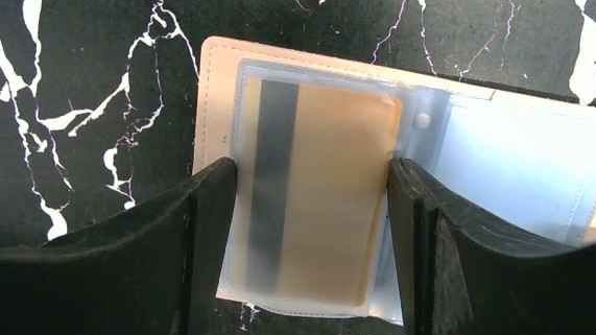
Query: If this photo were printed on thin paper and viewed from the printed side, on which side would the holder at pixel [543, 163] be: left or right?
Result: Right.
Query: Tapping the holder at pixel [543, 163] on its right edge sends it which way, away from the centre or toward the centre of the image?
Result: Toward the centre.
